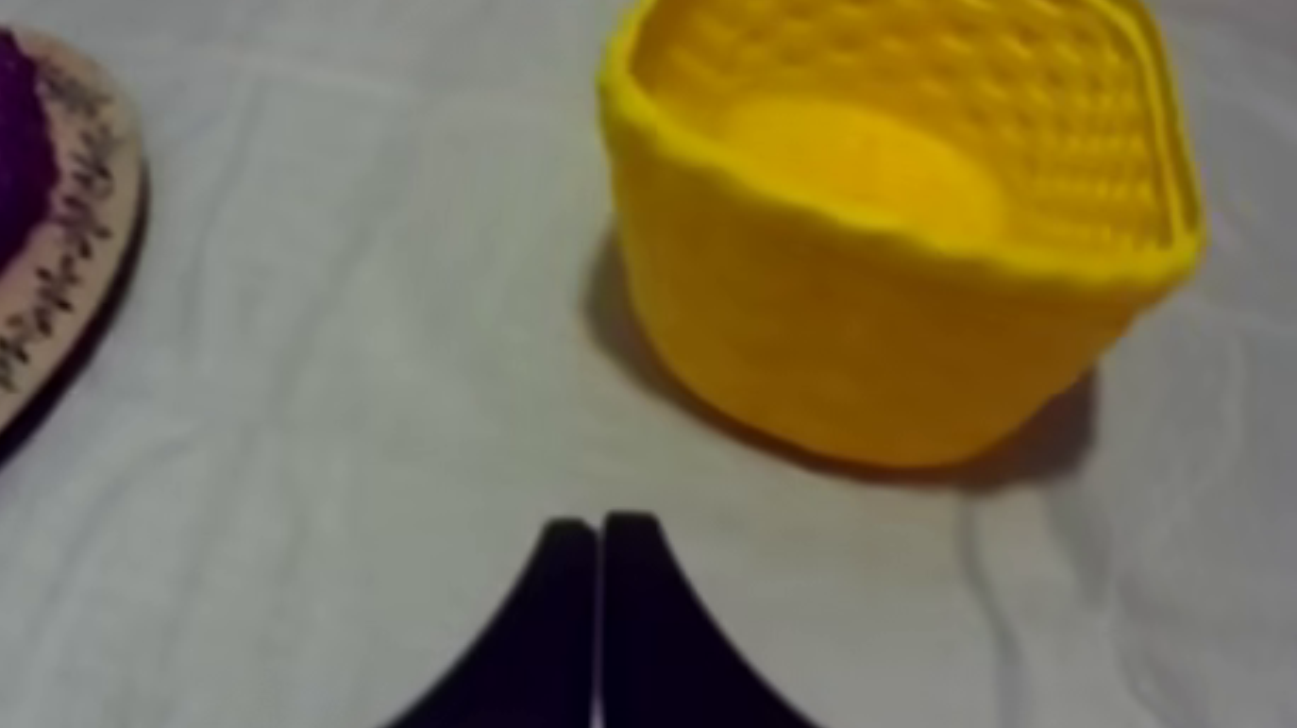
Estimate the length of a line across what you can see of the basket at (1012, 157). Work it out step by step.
Actual size ~ 16.0 cm
Edges: (613, 42), (1143, 307)
Size in the image = sqrt((1143 - 613)**2 + (307 - 42)**2) = 593 px
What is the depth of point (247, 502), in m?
0.30
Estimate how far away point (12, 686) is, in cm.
24.8
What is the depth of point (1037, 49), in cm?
42.3
